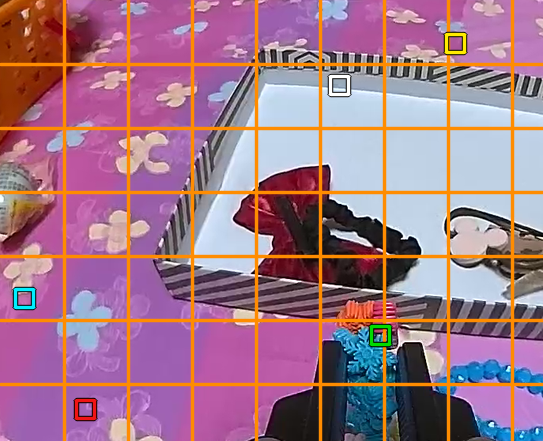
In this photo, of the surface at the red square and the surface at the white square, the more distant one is the surface at the white square.
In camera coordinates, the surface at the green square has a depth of 0.117 m.
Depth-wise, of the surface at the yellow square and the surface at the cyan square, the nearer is the surface at the cyan square.
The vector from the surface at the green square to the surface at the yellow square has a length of 0.441 m.
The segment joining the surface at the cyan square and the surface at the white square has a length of 0.297 m.
